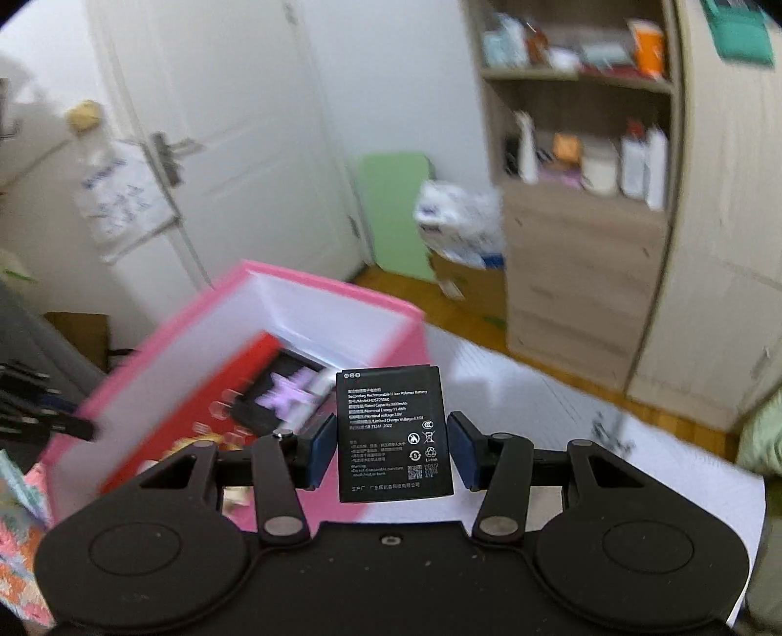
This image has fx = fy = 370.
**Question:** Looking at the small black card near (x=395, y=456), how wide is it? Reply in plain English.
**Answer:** I'd estimate 0.036 m.

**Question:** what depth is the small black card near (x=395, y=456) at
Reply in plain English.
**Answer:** That's 0.116 m.

